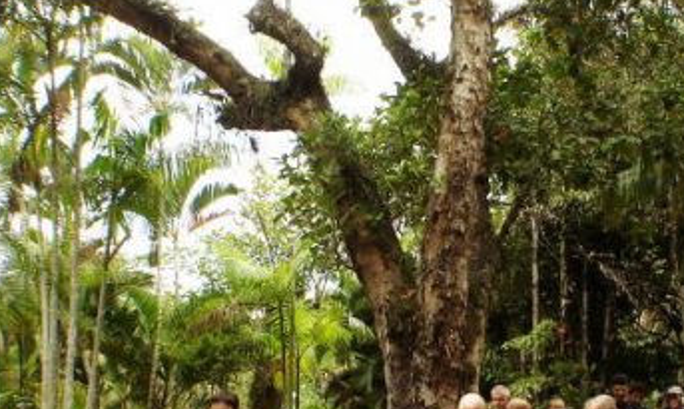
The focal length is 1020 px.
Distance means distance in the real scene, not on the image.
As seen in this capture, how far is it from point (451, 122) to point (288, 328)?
8.81 m

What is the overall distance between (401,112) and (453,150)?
1169mm

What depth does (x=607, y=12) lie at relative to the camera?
12.9 meters

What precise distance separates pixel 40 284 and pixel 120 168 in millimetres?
1974

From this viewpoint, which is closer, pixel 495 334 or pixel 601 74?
pixel 601 74

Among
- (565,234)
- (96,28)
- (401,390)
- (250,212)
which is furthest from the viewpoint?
(250,212)

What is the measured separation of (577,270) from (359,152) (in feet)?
30.9

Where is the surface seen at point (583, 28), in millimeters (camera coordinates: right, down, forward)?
(3096, -2261, 13047)

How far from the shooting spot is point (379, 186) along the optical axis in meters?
13.0

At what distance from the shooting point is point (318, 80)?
1309cm

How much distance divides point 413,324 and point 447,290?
0.63 metres

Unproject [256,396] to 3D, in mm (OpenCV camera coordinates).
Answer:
(-1737, 3920, 21104)

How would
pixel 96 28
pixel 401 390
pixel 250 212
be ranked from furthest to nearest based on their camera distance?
pixel 250 212
pixel 96 28
pixel 401 390

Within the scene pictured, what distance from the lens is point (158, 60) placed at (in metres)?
14.8

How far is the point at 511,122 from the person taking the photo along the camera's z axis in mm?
12807

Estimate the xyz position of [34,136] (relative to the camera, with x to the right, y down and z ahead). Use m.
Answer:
(-4.04, -0.87, 14.48)

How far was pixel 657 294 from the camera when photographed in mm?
20286

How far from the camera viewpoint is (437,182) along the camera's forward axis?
12.2m

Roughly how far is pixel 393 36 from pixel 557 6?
7.33 ft

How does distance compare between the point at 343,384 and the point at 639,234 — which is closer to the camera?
the point at 639,234

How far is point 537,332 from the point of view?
16.4 m

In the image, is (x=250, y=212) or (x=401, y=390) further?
(x=250, y=212)

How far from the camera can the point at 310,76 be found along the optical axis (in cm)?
1296
